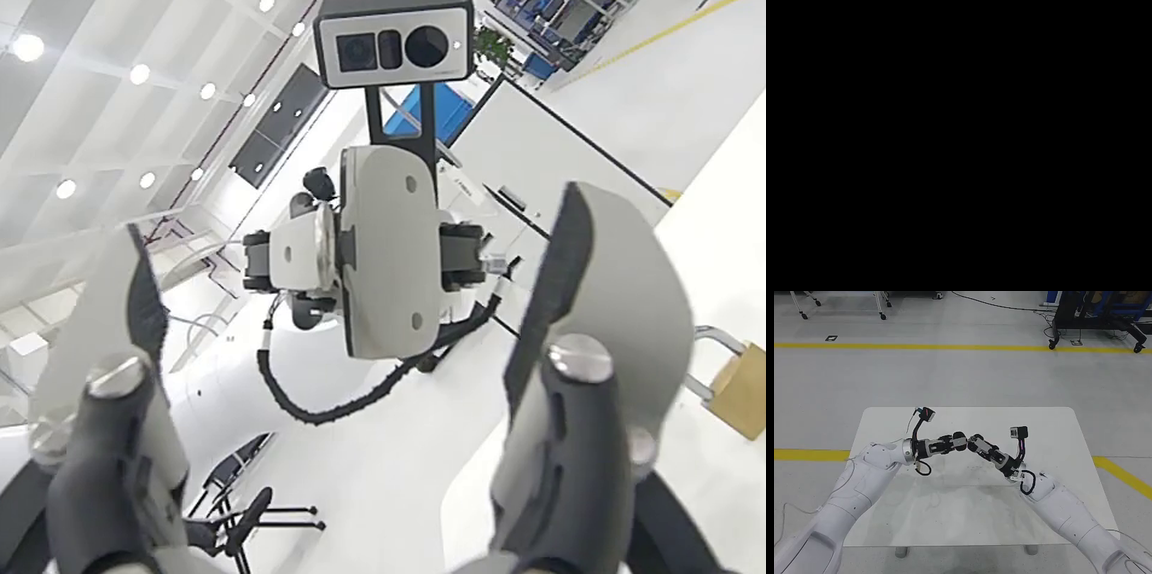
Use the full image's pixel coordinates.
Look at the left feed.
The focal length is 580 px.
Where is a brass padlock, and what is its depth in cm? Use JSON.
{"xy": [752, 390], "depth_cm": 29.7}
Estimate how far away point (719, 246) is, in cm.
44.7
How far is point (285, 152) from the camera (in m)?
5.857
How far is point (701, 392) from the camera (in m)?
0.305
